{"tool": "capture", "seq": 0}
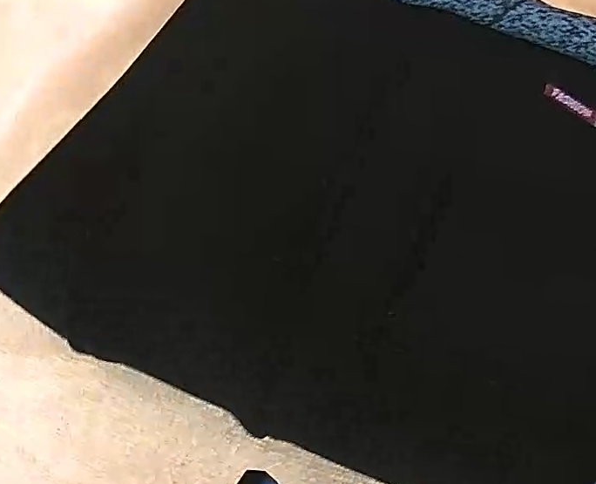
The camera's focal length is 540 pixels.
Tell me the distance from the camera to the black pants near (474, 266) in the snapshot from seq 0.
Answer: The camera is 0.186 metres from the black pants near (474, 266) in the snapshot from seq 0.
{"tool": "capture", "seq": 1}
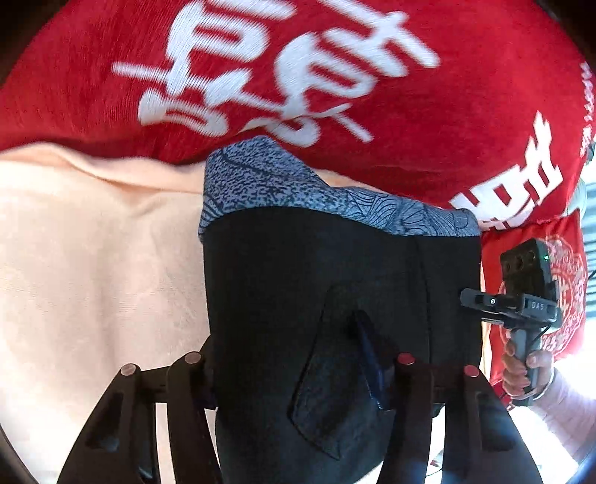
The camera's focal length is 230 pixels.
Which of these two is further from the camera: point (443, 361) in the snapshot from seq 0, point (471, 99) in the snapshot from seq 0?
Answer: Point (471, 99) in the snapshot from seq 0, I'd say.
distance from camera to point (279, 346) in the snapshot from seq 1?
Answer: I'd say 0.089 metres.
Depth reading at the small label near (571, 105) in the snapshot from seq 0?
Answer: That's 0.210 metres.
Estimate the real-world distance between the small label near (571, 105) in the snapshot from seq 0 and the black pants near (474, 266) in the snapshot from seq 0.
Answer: About 0.093 metres apart.
